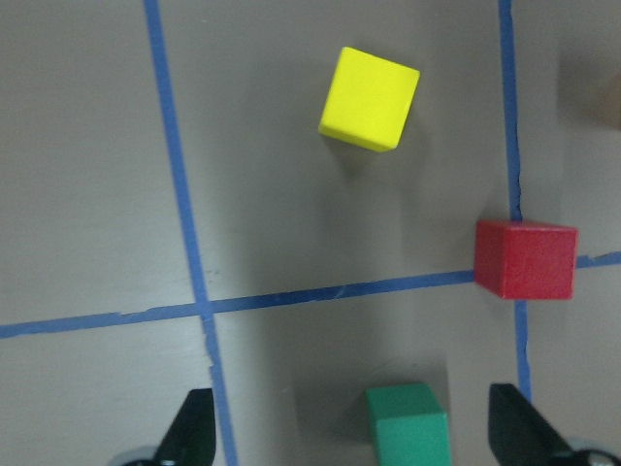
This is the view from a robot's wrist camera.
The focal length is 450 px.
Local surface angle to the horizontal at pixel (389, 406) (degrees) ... 90
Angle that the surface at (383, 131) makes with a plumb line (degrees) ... 89
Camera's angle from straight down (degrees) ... 8
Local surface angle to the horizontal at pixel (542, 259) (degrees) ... 0
